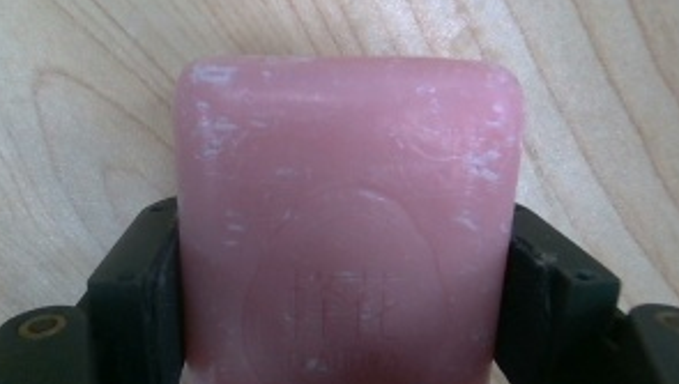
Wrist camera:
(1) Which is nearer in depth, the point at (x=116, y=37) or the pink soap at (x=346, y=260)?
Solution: pink soap at (x=346, y=260)
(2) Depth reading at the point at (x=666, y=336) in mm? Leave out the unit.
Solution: 64
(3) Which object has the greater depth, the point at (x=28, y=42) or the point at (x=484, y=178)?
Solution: point at (x=28, y=42)
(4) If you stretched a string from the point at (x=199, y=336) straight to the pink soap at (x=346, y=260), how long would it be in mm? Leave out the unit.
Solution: 25
